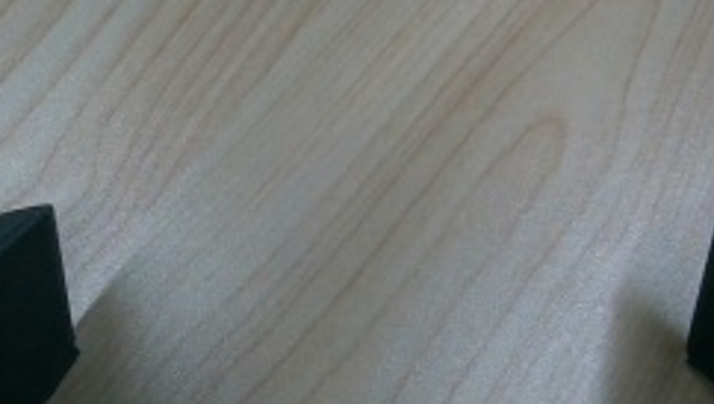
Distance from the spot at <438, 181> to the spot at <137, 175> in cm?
5.1

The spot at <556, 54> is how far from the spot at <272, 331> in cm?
7.3

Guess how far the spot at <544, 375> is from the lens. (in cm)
9.5

